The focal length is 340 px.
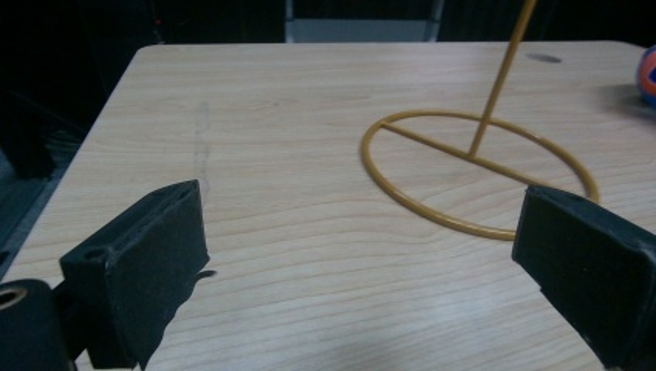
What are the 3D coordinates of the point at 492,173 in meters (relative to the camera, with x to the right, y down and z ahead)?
(0.115, -0.008, 0.234)

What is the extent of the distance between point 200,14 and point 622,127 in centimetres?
171.5

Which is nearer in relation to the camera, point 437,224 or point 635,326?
point 635,326

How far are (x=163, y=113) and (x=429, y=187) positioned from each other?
22.1cm

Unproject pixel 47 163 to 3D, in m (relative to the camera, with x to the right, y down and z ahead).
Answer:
(-0.972, -0.079, 1.152)

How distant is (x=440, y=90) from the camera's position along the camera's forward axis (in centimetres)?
35.9

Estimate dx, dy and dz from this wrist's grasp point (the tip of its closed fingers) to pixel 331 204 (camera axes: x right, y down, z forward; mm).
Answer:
(-7, 4, 85)

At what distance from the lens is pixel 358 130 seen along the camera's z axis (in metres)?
0.274

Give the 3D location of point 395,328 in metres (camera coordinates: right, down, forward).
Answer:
(0.028, 0.058, 0.137)

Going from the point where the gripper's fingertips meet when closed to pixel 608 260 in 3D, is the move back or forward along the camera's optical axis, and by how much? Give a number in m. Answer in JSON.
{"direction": "back", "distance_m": 0.048}

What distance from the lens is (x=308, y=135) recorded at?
264mm

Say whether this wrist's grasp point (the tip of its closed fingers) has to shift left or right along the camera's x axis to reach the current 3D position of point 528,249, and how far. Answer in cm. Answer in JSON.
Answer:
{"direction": "right", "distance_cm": 4.4}

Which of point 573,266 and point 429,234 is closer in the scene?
point 573,266

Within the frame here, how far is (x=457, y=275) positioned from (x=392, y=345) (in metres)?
0.051

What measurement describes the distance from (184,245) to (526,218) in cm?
8.8

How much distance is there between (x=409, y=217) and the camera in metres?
0.193

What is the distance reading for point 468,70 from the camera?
0.420m

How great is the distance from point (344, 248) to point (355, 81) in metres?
0.245

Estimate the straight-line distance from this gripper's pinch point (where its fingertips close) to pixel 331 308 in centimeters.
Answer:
5.4

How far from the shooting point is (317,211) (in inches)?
7.59

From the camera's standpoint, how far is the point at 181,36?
1.663 m

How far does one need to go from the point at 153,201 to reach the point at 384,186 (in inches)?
6.05

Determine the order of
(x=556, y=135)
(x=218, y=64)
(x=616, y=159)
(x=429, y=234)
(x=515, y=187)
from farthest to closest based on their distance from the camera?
(x=218, y=64), (x=556, y=135), (x=616, y=159), (x=515, y=187), (x=429, y=234)

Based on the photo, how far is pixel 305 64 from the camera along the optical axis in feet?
1.315

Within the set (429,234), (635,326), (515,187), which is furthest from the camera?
(515,187)

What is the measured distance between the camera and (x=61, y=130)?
1.162m

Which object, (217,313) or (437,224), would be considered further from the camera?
(437,224)
